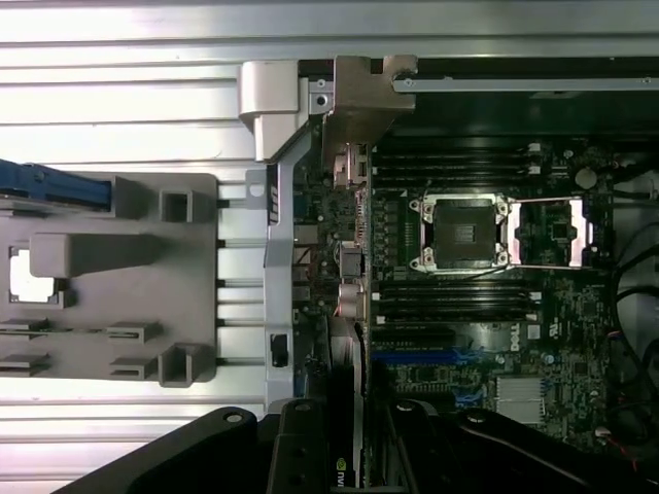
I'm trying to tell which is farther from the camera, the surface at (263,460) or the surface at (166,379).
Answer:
surface at (166,379)
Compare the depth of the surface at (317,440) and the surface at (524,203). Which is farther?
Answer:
surface at (524,203)
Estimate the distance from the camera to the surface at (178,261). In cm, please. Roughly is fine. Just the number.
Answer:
40
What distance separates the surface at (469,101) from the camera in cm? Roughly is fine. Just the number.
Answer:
26
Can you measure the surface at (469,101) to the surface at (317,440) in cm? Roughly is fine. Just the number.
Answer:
24
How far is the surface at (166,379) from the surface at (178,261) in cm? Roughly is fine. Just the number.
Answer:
11
